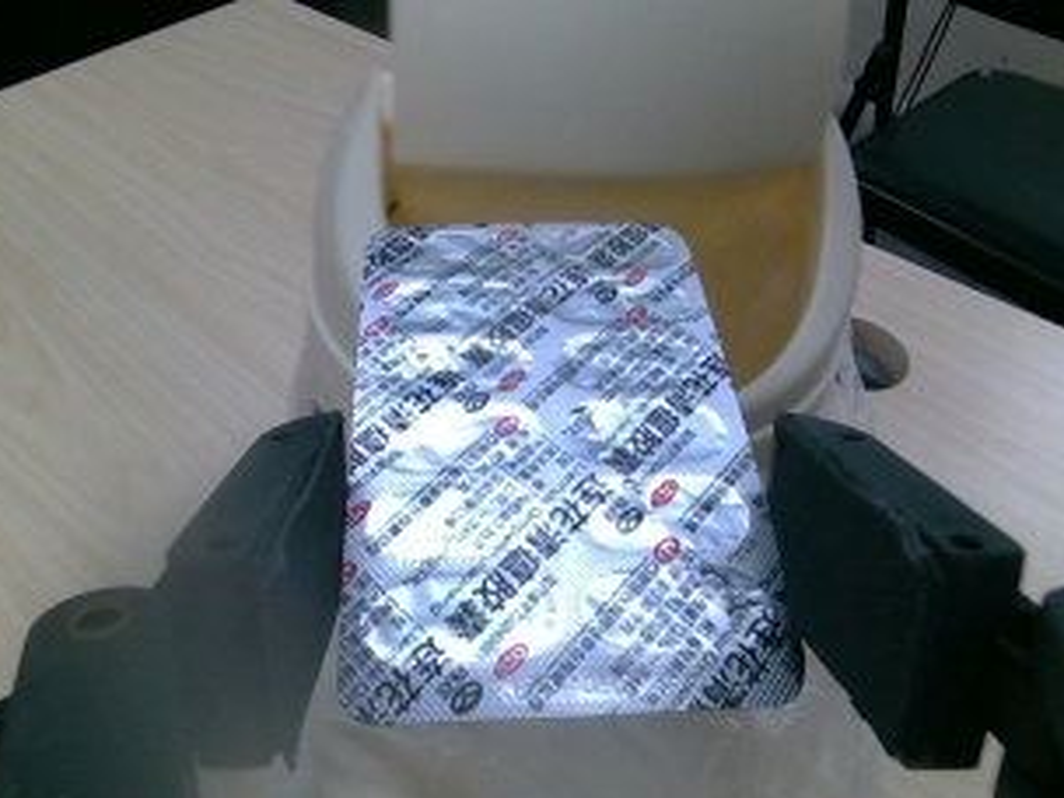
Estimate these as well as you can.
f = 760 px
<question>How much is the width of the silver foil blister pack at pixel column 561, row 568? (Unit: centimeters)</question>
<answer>About 4.7 cm</answer>
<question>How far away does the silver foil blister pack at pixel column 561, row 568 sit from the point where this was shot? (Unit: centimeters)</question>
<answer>About 8.3 cm</answer>
